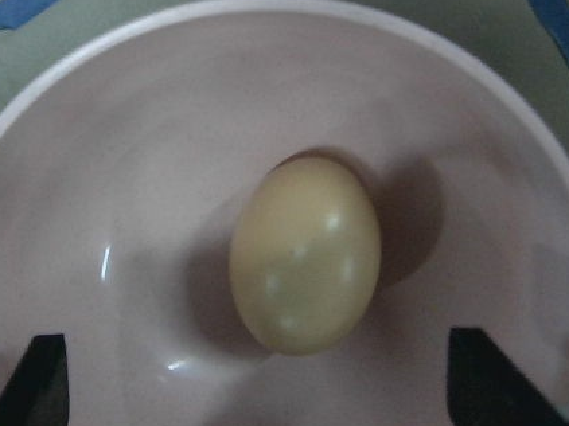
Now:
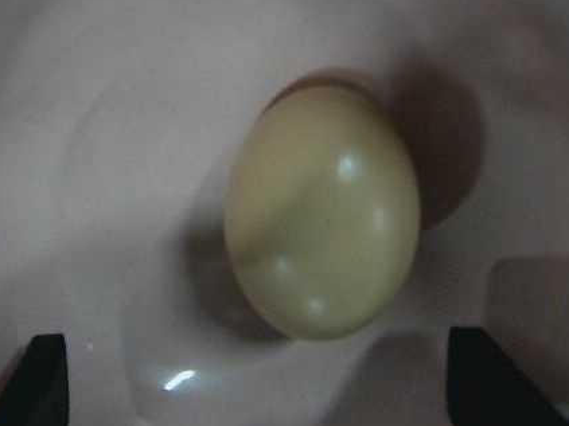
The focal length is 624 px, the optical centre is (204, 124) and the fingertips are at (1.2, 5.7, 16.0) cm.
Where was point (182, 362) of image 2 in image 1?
[173, 354]
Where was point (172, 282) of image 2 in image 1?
[178, 290]
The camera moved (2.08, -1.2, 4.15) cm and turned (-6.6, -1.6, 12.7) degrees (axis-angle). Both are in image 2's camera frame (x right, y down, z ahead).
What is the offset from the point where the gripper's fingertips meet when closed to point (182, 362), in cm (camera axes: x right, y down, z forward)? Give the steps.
Same point in image 1: (173, 354)
Lens distortion: small
Corrected for the turn = (173, 354) rotated by (6.6, 1.6, -12.7) degrees = (233, 275)
Parallax in y = 275 - 362 = -87 px
Pixels from centre = 275 - 124 = 151 px
Depth = (focal length * move down - pixels from centre * move ahead) / parallax = (624 * (-1.2) - 151 * 4.15) / (-87) = (-748.8 - 626.65) / (-87) = -1375.45 / (-87) = 15.8 cm
Right of the camera = (x - centre x) * depth / focal length = (182 - 204) * 15.8 / 624 = -0.6 cm
Down from the camera = (y - centre y) * depth / focal length = (362 - 124) * 15.8 / 624 = 6.0 cm
Offset = (right, down, depth) - fingertips = (-0.6, 6.0, 15.8) - (1.2, 5.7, 16.0) = (-1.8, 0.3, -0.2) cm
Between the fingers? yes
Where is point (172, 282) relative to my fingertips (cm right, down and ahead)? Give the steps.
Same point in image 1: (178, 290)
Lens distortion: small
Corrected for the turn = (178, 290) rotated by (6.6, 1.6, -12.7) degrees = (224, 215)
Parallax in y = 215 - 282 = -67 px
Pixels from centre = 215 - 124 = 91 px
Depth = (focal length * move down - pixels from centre * move ahead) / parallax = (624 * (-1.2) - 91 * 4.15) / (-67) = (-748.8 - 377.65) / (-67) = -1126.45 / (-67) = 16.8 cm
Right of the camera = (x - centre x) * depth / focal length = (172 - 204) * 16.8 / 624 = -0.9 cm
Down from the camera = (y - centre y) * depth / focal length = (282 - 124) * 16.8 / 624 = 4.3 cm
Offset = (right, down, depth) - fingertips = (-0.9, 4.3, 16.8) - (1.2, 5.7, 16.0) = (-2.1, -1.4, 0.8) cm
Between the fingers? maybe
